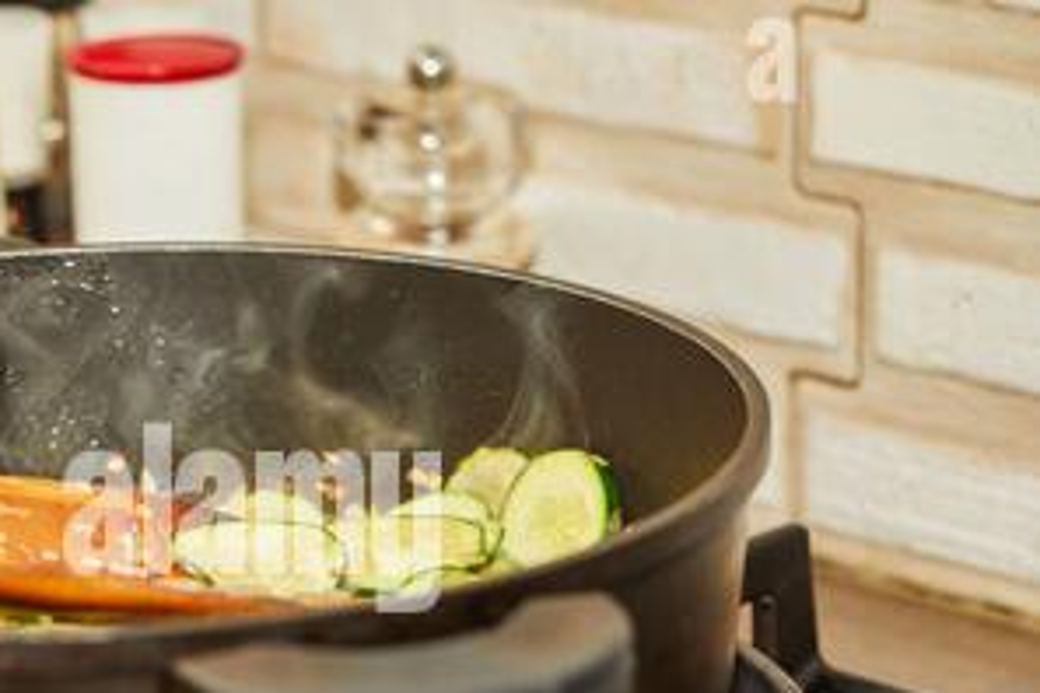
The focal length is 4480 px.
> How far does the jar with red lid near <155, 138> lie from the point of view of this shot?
1.73 metres
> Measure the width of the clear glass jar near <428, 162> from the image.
0.08 metres
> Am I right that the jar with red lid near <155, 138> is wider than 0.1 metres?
no
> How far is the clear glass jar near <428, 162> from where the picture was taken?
1.68 metres
